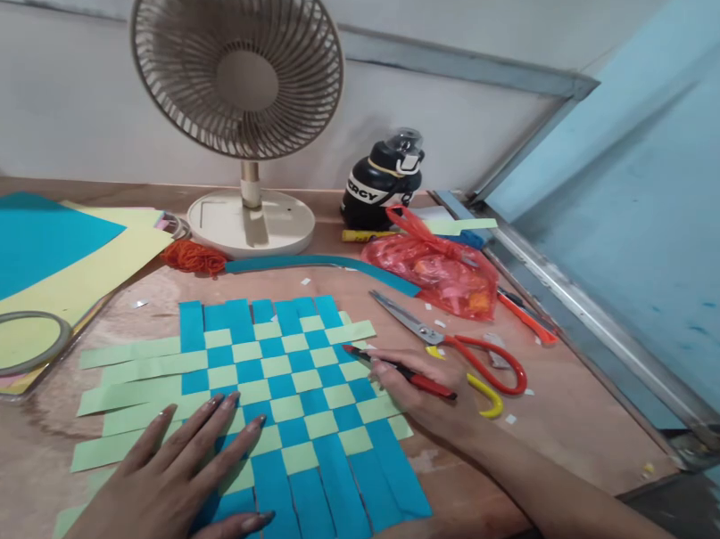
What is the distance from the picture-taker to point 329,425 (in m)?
0.264

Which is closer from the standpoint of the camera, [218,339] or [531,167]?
[218,339]

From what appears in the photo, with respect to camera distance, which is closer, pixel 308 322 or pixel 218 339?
pixel 218 339

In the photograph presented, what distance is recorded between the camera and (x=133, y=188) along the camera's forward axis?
45.0cm

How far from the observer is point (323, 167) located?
54.1 cm

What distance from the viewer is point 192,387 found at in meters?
0.255

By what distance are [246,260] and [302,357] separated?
19.5cm

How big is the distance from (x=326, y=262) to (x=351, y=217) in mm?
132

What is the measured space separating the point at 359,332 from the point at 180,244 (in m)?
0.280

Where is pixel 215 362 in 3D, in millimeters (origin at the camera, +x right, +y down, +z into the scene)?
(-158, 135, 279)

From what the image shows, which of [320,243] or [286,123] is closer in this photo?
[286,123]

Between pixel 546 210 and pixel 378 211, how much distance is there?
49.3 cm

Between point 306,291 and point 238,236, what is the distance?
0.142m

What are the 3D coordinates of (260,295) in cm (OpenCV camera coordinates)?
(-13.3, 4.7, 35.6)

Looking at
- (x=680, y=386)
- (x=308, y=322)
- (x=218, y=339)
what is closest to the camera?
(x=218, y=339)

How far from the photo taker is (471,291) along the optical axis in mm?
428

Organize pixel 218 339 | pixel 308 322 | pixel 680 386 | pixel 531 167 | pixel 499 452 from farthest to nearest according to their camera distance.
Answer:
pixel 531 167 > pixel 680 386 > pixel 308 322 > pixel 218 339 > pixel 499 452

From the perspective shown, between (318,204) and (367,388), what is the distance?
1.410 feet

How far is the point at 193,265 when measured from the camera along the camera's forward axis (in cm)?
34.0

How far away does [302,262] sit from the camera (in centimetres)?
42.4

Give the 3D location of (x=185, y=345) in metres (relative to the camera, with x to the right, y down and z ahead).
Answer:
(-0.195, 0.112, 0.283)

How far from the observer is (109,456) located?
0.644ft

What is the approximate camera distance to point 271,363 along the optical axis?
29.5cm
